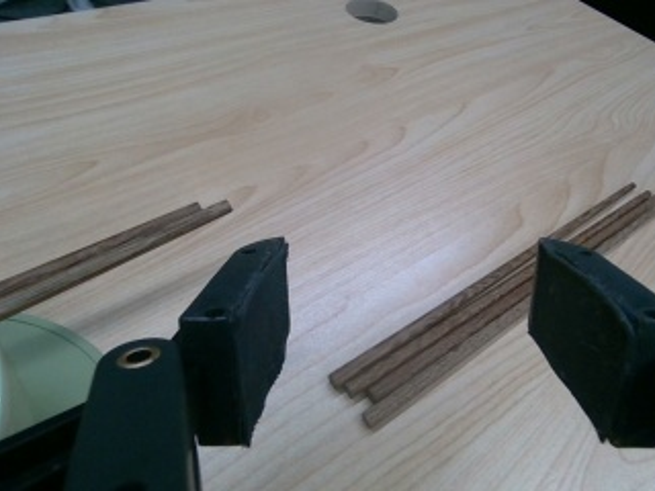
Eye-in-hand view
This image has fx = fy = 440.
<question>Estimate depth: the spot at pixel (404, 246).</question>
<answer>24.4 cm.</answer>
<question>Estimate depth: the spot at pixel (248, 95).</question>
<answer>31.7 cm.</answer>
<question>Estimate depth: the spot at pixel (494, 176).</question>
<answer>28.5 cm.</answer>
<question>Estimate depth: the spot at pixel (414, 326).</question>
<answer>20.7 cm.</answer>
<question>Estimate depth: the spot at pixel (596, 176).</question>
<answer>29.3 cm.</answer>
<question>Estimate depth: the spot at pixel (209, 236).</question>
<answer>23.9 cm.</answer>
